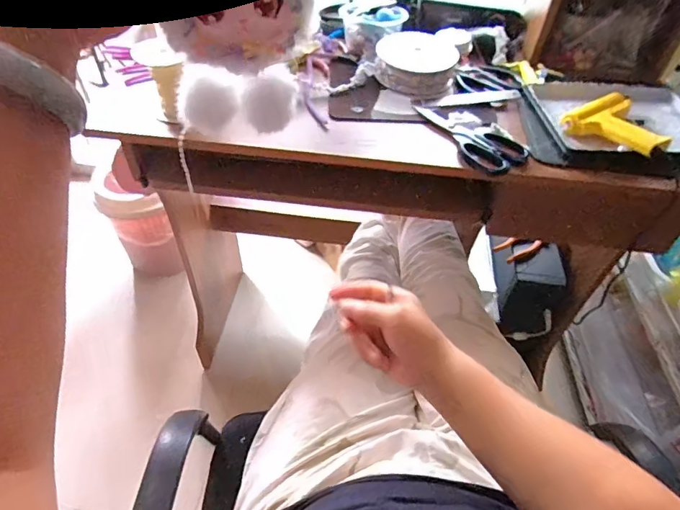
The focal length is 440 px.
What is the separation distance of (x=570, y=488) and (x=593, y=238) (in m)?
0.531

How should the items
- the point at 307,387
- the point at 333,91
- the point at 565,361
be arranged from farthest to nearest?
the point at 565,361 > the point at 333,91 > the point at 307,387

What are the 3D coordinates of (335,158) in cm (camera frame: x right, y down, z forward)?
(-0.6, -12.9, 59.6)

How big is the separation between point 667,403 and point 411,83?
2.528ft

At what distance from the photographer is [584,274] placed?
827 mm

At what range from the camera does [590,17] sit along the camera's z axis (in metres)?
0.736

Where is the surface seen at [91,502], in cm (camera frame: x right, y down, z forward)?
(-49.3, 49.1, 87.9)

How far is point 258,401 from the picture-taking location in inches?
42.42

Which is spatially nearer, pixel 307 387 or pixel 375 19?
pixel 307 387

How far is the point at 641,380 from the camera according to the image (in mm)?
913

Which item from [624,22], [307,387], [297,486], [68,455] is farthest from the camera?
[68,455]

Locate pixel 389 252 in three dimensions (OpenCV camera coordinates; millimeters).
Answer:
(83, -4, 748)

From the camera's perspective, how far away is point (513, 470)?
0.344 metres

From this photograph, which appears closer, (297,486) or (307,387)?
(297,486)

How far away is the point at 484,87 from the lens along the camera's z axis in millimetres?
703

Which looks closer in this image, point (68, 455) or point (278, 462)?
point (278, 462)

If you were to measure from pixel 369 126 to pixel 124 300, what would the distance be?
2.864ft

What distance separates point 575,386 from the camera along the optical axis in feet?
3.627

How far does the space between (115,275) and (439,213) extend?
0.873m

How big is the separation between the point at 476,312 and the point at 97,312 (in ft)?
2.816

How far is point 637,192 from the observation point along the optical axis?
59.9 cm

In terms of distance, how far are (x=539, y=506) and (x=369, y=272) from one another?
1.482ft

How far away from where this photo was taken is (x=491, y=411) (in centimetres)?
35.8
